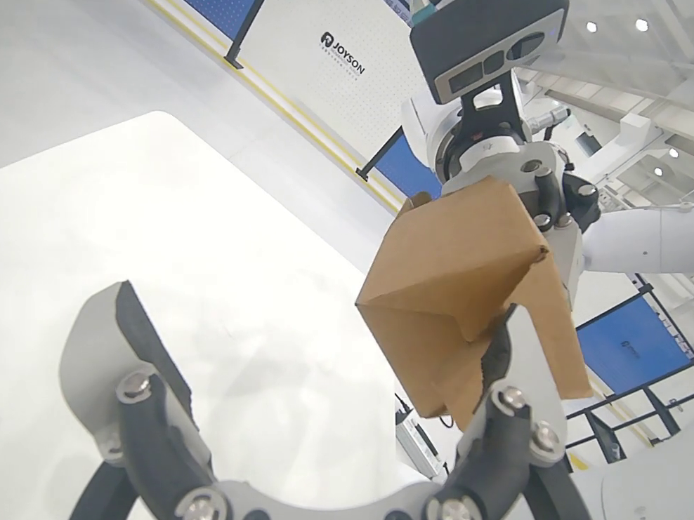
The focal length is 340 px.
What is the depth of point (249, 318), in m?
0.449
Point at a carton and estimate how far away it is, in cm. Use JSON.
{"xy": [457, 280], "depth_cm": 13.3}
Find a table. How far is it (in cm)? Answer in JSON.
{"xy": [43, 252], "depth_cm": 31.7}
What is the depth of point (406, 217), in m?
0.216
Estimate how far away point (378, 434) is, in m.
0.488
